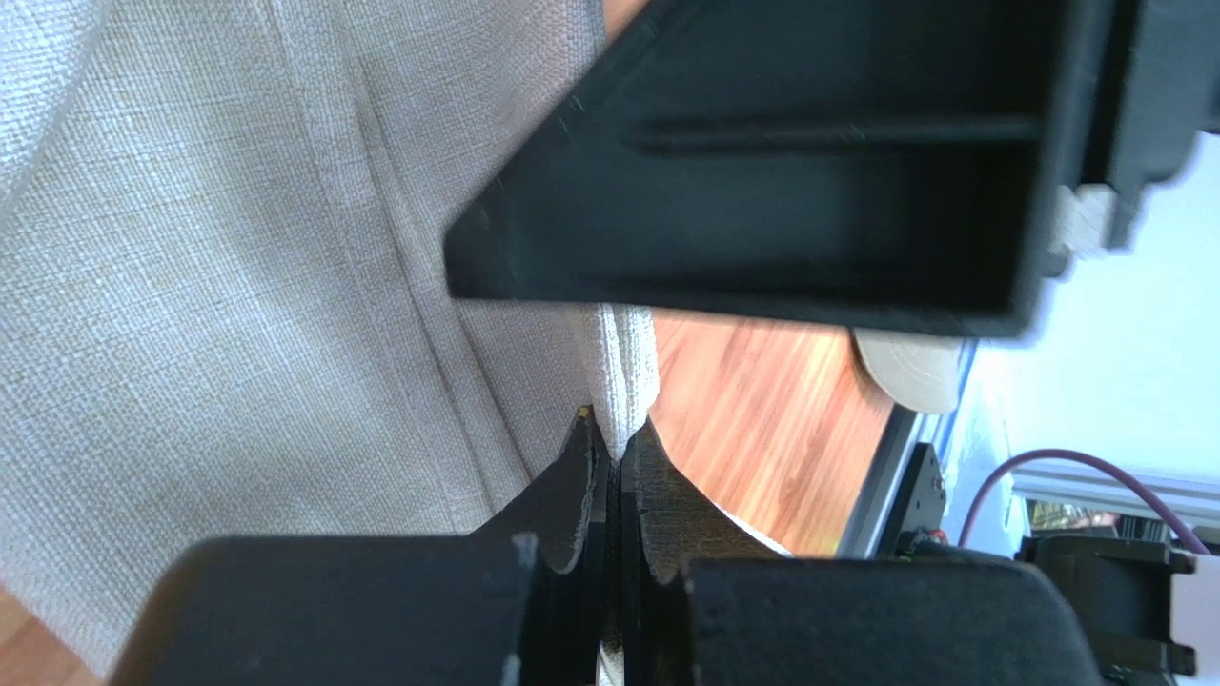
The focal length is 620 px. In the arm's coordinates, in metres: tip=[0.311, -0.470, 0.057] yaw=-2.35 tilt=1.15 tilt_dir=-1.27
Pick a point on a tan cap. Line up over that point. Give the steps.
Tan cap: pixel (908, 360)
Spot straight below the gripper: (533, 422)
Gap right in the picture ≈ 0.282 m
Gap up in the picture ≈ 0.028 m
Picture right, in the arm's axes = (cos(yaw), sin(yaw)) = (cos(-2.35), sin(-2.35)) = (-0.703, -0.711)
Picture up, in the arm's axes = (-sin(yaw), cos(yaw)) = (0.711, -0.703)
Move = gap right · picture right + gap up · picture up = 0.282 · (-0.703, -0.711) + 0.028 · (0.711, -0.703) = (-0.178, -0.220) m
New position = tip + move = (0.311, -0.470) + (-0.178, -0.220) = (0.133, -0.690) m
Length of the move = √((-0.178)² + (-0.220)²) = 0.283 m
Lined up already (within 0.02 m)? 0.283 ≥ 0.02, so no
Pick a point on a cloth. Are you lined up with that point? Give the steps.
Cloth: pixel (260, 387)
Spot straight below the gripper: (533, 422)
Gap right in the picture ≈ -0.065 m
Gap up in the picture ≈ 0.009 m
Picture right, in the arm's axes = (cos(yaw), sin(yaw)) = (cos(-2.35), sin(-2.35)) = (-0.703, -0.711)
Picture up, in the arm's axes = (-sin(yaw), cos(yaw)) = (0.711, -0.703)
Move = gap right · picture right + gap up · picture up = -0.065 · (-0.703, -0.711) + 0.009 · (0.711, -0.703) = (0.052, 0.040) m
New position = tip + move = (0.311, -0.470) + (0.052, 0.040) = (0.363, -0.430) m
Length of the move = √(0.052² + 0.040²) = 0.066 m
Lined up (within 0.02 m)? 0.066 ≥ 0.02, so no
